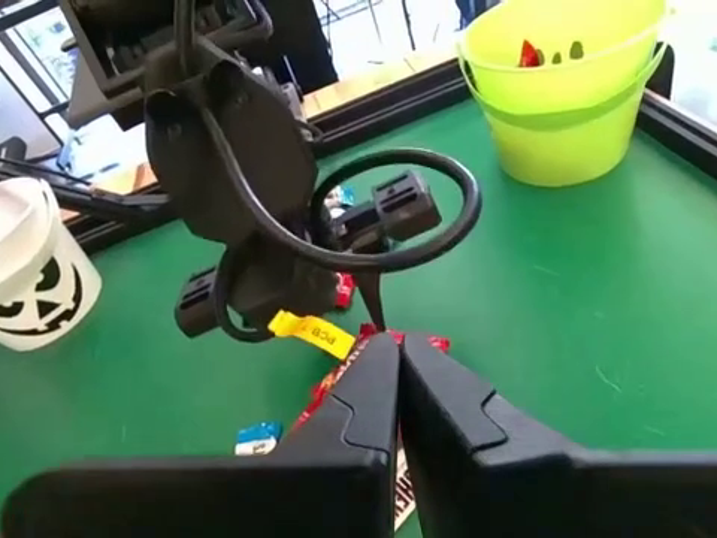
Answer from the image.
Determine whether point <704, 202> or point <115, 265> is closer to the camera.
Closer: point <704, 202>
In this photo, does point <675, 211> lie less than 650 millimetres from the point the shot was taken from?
Yes.
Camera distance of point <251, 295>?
Estimated at 244 millimetres.
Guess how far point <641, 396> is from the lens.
It's about 277 millimetres away.
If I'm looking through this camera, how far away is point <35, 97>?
Depth: 2852 millimetres.
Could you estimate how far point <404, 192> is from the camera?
295 millimetres from the camera.
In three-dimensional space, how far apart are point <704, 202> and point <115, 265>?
Straight line: 556 millimetres.
